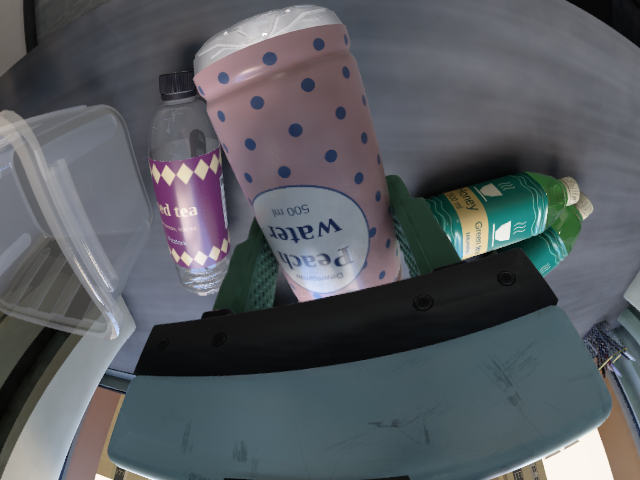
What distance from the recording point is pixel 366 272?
0.117m

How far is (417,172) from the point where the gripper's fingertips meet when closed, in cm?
14.7

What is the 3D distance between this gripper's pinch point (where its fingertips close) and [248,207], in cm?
15.2

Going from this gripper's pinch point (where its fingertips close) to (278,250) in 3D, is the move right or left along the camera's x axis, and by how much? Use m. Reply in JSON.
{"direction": "left", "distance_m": 0.023}

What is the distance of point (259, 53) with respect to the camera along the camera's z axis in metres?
0.066

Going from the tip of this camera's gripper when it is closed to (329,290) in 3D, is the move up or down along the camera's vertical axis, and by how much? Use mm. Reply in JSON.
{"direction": "down", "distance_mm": 39}

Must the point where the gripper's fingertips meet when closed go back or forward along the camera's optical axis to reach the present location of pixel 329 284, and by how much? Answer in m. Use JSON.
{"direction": "back", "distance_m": 0.034}

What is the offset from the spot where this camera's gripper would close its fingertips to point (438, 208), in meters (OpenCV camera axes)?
(0.103, -0.011, 0.091)

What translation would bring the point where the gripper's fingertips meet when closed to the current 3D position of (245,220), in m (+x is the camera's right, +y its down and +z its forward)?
(-0.084, -0.003, 0.138)

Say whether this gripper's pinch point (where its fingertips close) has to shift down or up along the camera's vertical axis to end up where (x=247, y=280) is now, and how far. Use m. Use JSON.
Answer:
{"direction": "down", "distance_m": 0.033}

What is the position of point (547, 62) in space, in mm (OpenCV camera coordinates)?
(227, -177, 177)

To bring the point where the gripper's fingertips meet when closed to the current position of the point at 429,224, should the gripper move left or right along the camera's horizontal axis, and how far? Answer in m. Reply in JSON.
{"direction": "right", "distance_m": 0.035}

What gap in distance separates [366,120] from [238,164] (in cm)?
4.8

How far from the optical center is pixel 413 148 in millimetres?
244

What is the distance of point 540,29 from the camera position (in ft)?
0.520

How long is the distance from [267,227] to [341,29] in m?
0.079

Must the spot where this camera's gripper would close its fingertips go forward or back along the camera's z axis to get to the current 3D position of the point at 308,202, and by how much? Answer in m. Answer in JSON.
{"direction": "back", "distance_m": 0.057}

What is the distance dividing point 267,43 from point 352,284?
0.095 metres

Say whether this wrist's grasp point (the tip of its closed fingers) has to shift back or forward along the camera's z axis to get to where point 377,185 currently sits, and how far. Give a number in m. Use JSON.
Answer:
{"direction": "back", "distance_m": 0.047}

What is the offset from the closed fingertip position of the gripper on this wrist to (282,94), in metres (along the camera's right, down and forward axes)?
(-0.016, -0.025, -0.078)
